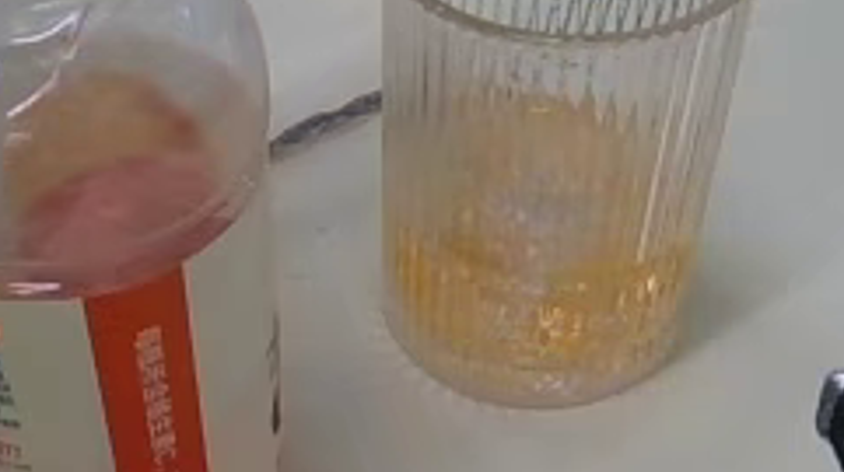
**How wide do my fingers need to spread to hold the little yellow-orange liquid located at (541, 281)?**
6.2cm

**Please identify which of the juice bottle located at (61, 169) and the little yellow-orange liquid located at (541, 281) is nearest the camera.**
the juice bottle

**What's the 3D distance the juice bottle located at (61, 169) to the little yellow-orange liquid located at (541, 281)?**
13.1cm

